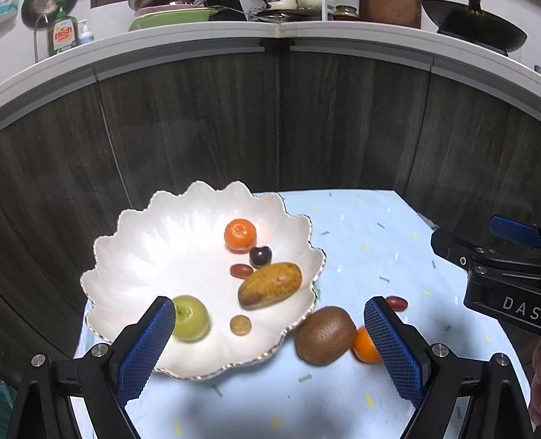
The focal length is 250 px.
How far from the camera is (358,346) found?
0.727 feet

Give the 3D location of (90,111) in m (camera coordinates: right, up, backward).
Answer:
(-0.318, 0.195, -0.328)

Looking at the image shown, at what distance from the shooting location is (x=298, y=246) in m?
0.309

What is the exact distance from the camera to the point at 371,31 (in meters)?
0.350

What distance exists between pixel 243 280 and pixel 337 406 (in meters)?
0.192

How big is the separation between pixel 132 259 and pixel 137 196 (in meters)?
0.221

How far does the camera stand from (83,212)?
0.398 meters

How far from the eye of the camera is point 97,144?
1.205 ft

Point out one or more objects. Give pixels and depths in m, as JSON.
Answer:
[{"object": "green apple", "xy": [190, 317], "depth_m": 0.226}, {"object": "red grape", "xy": [241, 271], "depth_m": 0.308}, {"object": "mango", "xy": [269, 284], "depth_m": 0.260}, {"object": "kiwi", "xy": [325, 335], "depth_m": 0.214}, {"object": "white scalloped bowl", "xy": [142, 245], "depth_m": 0.327}, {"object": "white counter", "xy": [272, 34], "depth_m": 0.491}]

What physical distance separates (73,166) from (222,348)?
0.406 metres

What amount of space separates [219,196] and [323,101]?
0.361 metres

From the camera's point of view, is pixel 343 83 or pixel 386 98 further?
pixel 343 83

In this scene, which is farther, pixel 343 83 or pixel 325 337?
pixel 343 83

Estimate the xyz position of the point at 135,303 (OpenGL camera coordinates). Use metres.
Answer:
(-0.171, -0.104, -0.271)

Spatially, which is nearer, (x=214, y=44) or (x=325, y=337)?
(x=325, y=337)

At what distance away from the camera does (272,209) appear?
351 millimetres

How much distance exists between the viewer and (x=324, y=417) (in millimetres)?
182

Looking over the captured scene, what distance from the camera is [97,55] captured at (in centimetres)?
27.3
